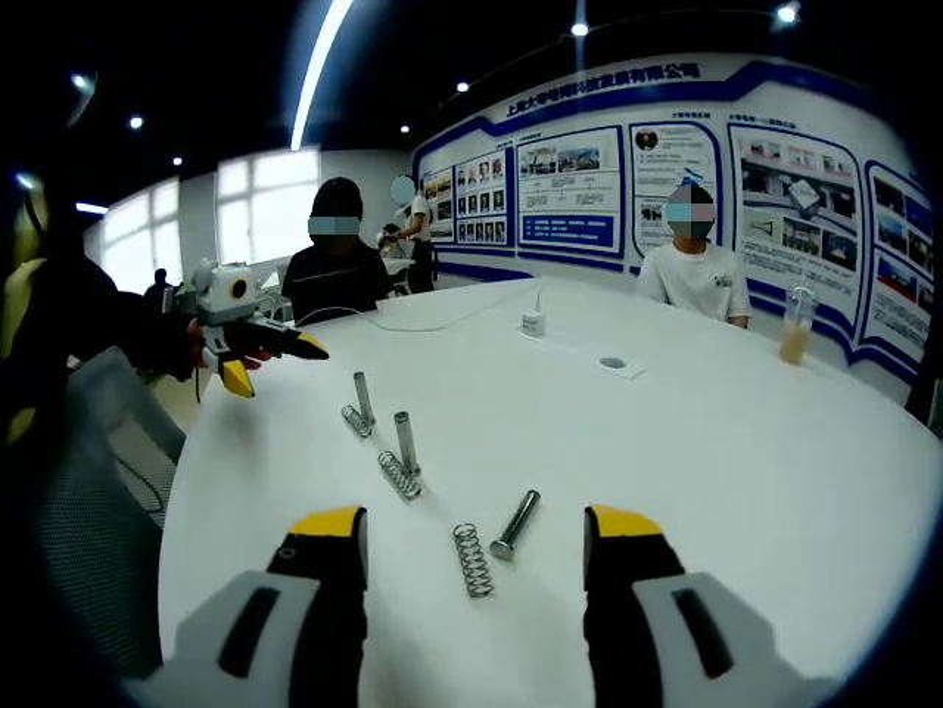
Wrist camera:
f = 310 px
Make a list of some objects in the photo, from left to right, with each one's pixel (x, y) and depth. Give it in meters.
- metal pin: [360, 382], 0.293 m
- metal spring: [364, 428], 0.301 m
- metal pin: [402, 424], 0.225 m
- metal spring: [405, 483], 0.232 m
- metal spring: [472, 559], 0.172 m
- metal pin: [503, 547], 0.167 m
- white power adapter: [534, 325], 0.539 m

